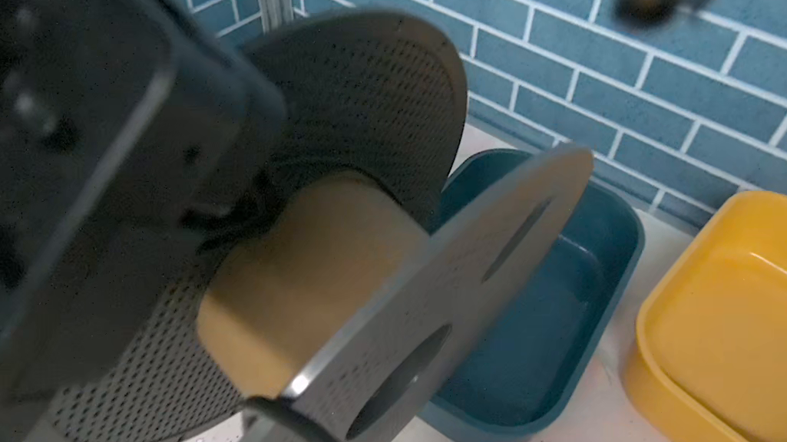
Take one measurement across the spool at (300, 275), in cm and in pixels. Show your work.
True size: about 7.8 cm
Edges: (215, 362), (383, 192)
Apparent size = sqrt((383 - 215)^2 + (362 - 192)^2) = 239 px
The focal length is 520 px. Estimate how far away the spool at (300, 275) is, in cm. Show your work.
Depth = focal length * true size / apparent size = 520 * 7.8 / 239 = 17.0 cm
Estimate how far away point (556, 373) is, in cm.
40.3
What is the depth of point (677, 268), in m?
0.397
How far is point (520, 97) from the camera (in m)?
0.594
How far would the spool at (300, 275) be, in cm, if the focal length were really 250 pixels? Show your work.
Depth = focal length * true size / apparent size = 250 * 7.8 / 239 = 8.2 cm
